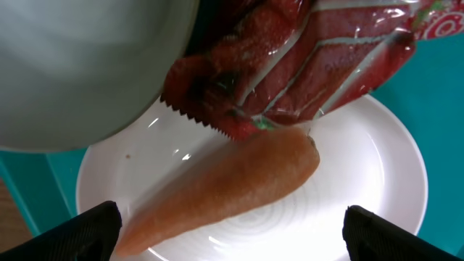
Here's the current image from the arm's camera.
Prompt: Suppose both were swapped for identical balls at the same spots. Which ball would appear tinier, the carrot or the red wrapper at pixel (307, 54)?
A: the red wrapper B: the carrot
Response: B

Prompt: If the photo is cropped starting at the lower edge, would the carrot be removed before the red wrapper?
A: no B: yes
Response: B

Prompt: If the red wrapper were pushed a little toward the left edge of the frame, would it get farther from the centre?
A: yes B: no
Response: B

